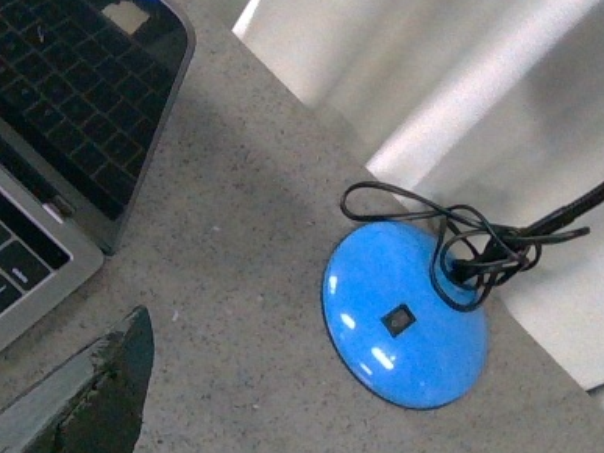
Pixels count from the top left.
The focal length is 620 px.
### How far should the end effector advance along its axis to be level with the laptop? (in cm)
approx. 23 cm

### Robot, is the blue desk lamp at (x=403, y=296) under 16 cm from your finger tips? Return a boolean.
false

### left or right to line up w/ the laptop?
left

